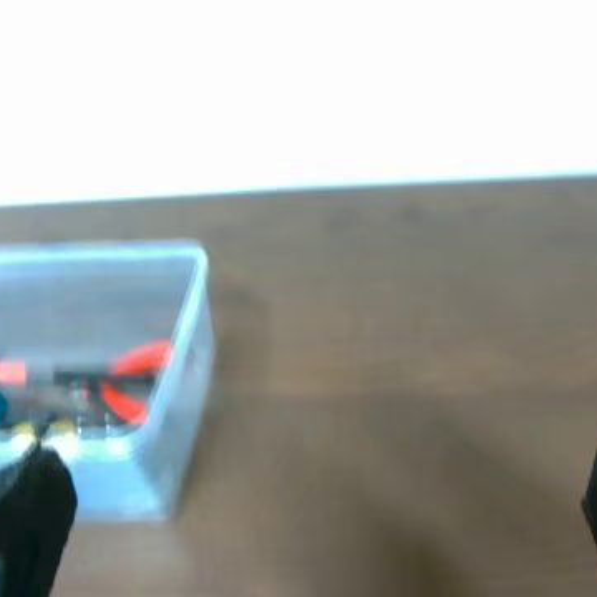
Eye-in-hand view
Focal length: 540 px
To line up with the box at 62,304, the gripper must shift left.
Measured along the approach axis, the fingertips are short of the box at 62,304 by 32.7 cm.
